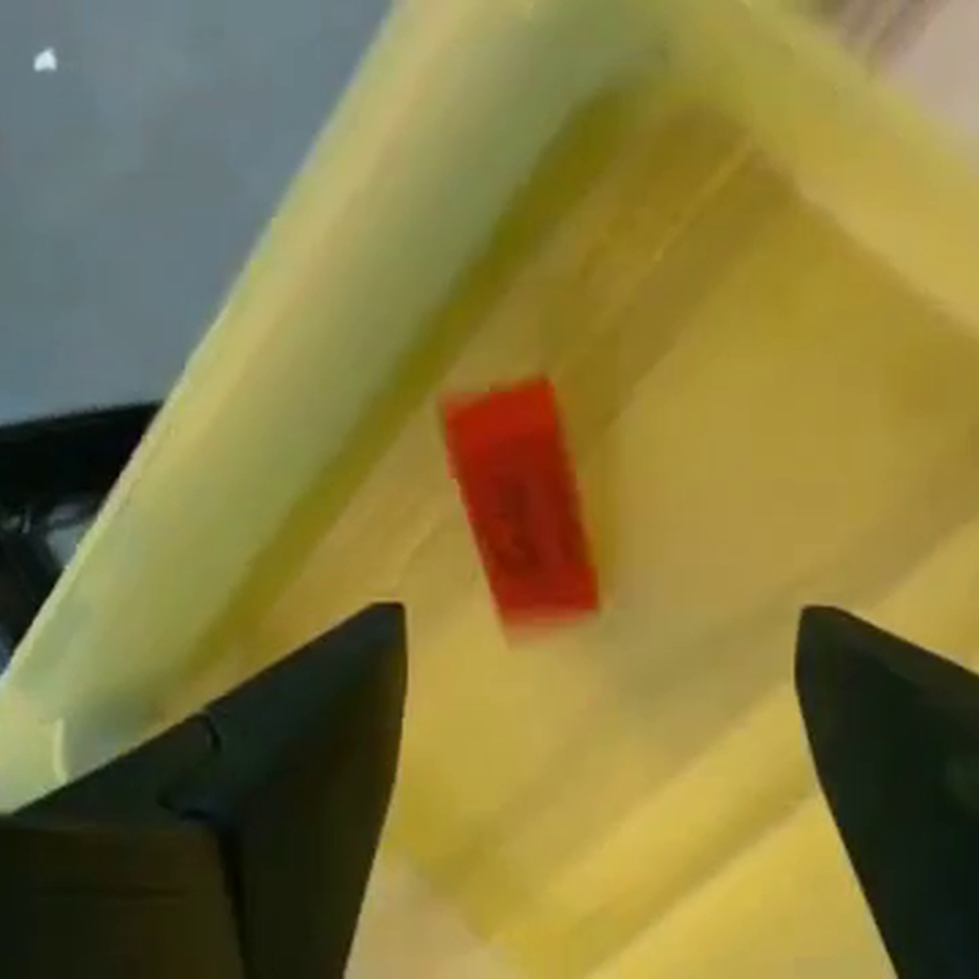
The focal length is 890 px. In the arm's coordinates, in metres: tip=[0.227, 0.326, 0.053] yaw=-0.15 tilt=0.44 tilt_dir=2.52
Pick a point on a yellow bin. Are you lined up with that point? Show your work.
Yellow bin: pixel (806, 490)
Where the gripper would land: (715, 556)
Gap right in the image ≈ 0.015 m
Gap up in the image ≈ 0.012 m
Image right, in the arm's axes = (cos(yaw), sin(yaw)) = (cos(-0.15), sin(-0.15)) = (0.989, -0.149)
Image up, in the arm's axes = (-sin(yaw), cos(yaw)) = (0.149, 0.989)
Move = gap right · image right + gap up · image up = 0.015 · (0.989, -0.149) + 0.012 · (0.149, 0.989) = (0.017, 0.010) m
Target = tip + move = (0.227, 0.326) + (0.017, 0.010) = (0.244, 0.336) m
Length of the move = √(0.017² + 0.010²) = 0.01972 m
Lined up (within 0.02 m)? 0.01972 < 0.02, so yes
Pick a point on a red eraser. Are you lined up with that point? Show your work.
Red eraser: pixel (520, 504)
Where the gripper would land: (715, 556)
Gap right in the image ≈ -0.035 m
Gap up in the image ≈ 0.009 m
Image right, in the arm's axes = (cos(yaw), sin(yaw)) = (cos(-0.15), sin(-0.15)) = (0.989, -0.149)
Image up, in the arm's axes = (-sin(yaw), cos(yaw)) = (0.149, 0.989)
Move = gap right · image right + gap up · image up = -0.035 · (0.989, -0.149) + 0.009 · (0.149, 0.989) = (-0.033, 0.014) m
Target = tip + move = (0.227, 0.326) + (-0.033, 0.014) = (0.194, 0.340) m
Length of the move = √((-0.033)² + 0.014²) = 0.036 m
Lined up (within 0.02 m)? 0.036 ≥ 0.02, so no
